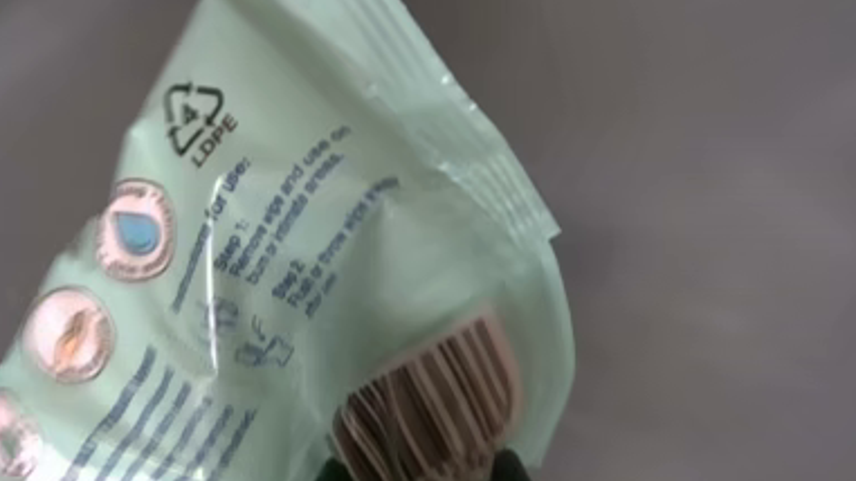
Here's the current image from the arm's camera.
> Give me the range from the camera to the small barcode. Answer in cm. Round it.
9 cm
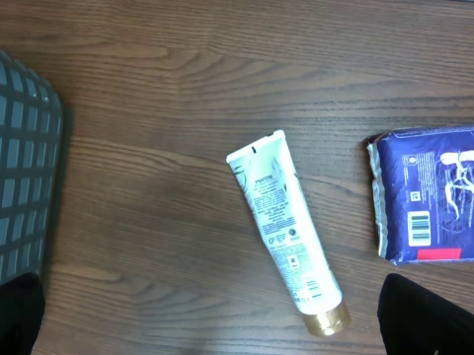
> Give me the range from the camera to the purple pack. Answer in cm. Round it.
29 cm
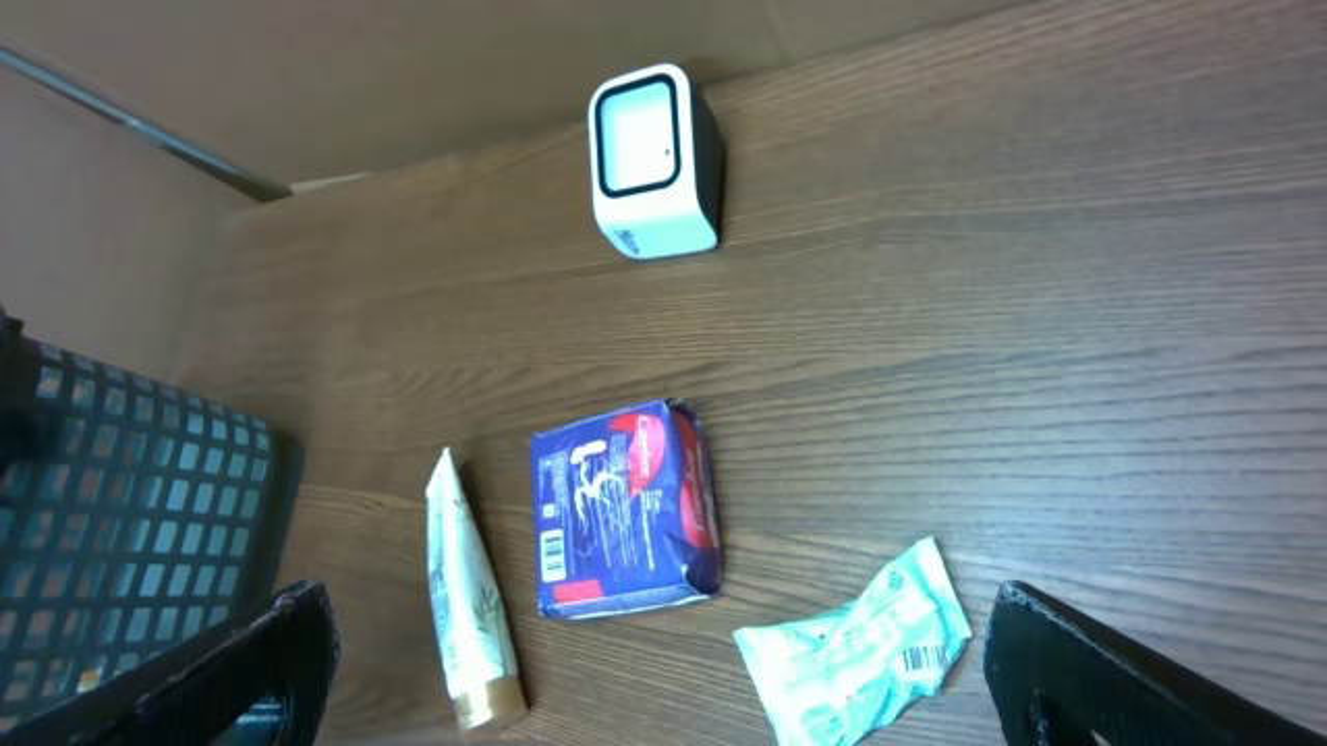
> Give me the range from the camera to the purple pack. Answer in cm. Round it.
44 cm
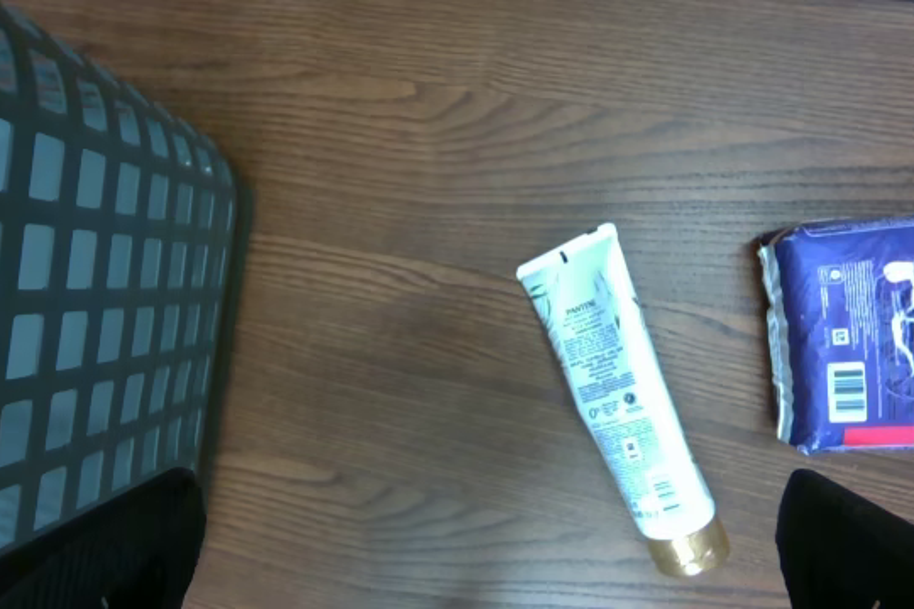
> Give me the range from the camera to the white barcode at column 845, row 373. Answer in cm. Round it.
30 cm
